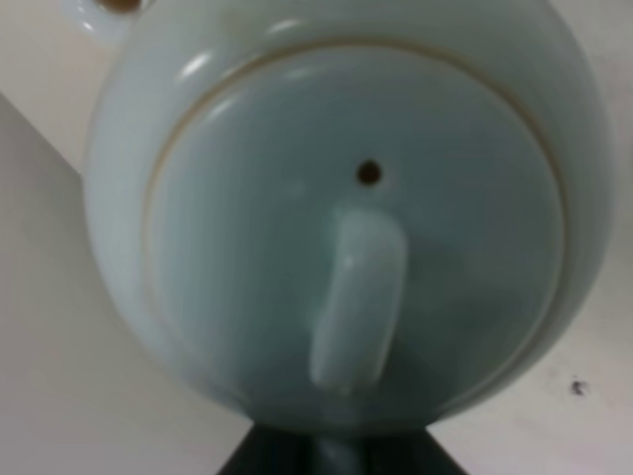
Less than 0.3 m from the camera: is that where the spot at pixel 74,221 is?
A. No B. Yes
A. No
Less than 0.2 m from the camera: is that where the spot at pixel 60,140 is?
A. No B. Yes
A. No
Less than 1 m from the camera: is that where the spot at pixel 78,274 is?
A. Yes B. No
A. Yes
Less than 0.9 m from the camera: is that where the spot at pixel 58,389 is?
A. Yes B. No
A. Yes
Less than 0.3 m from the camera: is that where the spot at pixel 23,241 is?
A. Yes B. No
B. No
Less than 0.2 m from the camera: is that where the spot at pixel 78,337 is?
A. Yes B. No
B. No
